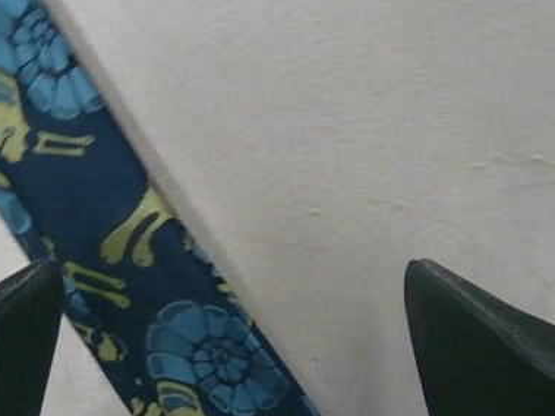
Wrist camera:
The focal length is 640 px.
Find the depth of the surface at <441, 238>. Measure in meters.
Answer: Approximately 0.183 m.
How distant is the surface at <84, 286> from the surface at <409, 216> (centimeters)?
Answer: Approximately 9.2 cm.
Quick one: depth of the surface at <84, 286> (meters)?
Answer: Approximately 0.167 m.
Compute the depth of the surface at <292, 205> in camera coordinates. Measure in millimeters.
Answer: Approximately 179 mm.
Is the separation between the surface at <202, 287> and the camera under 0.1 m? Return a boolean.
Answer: False
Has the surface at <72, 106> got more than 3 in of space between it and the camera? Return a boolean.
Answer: True
